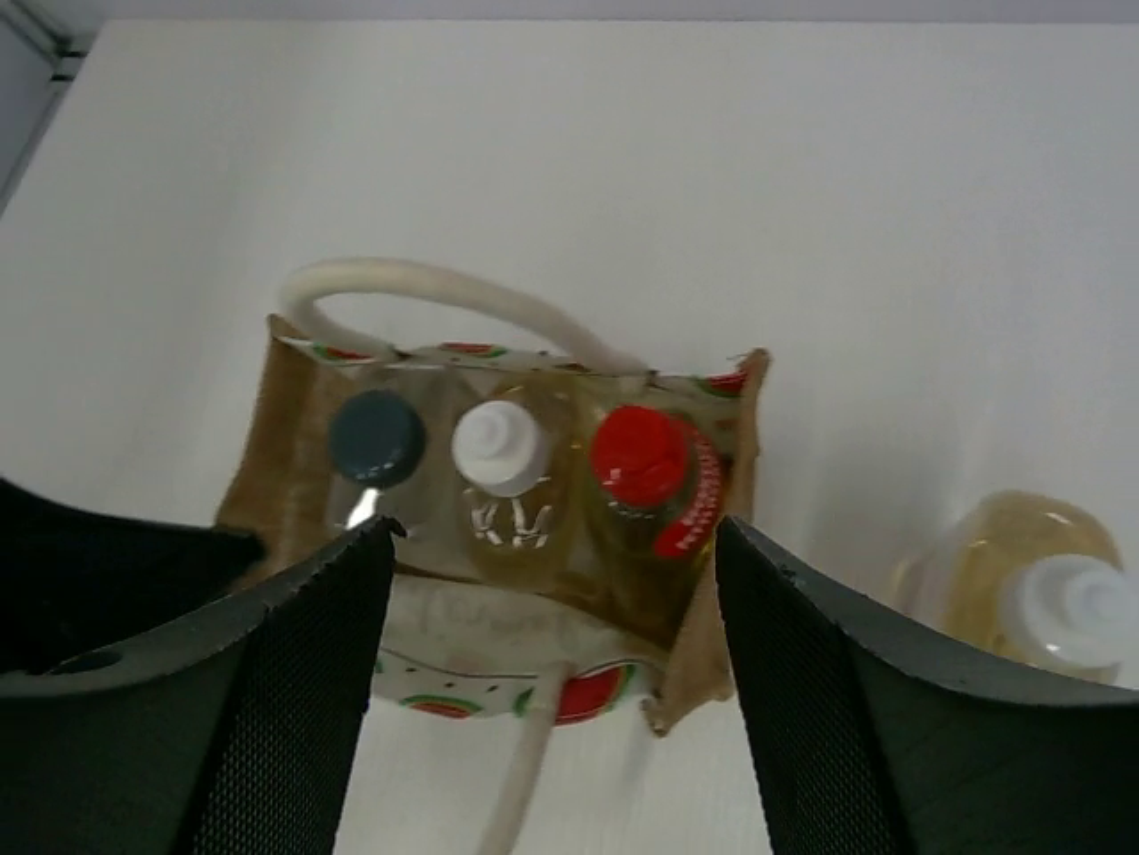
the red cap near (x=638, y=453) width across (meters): 0.029
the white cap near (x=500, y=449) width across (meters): 0.034
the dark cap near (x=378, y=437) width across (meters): 0.037
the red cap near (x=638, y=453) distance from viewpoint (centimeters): 20.8
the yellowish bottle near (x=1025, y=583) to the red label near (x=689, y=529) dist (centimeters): 9.9
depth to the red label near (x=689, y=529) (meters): 0.238
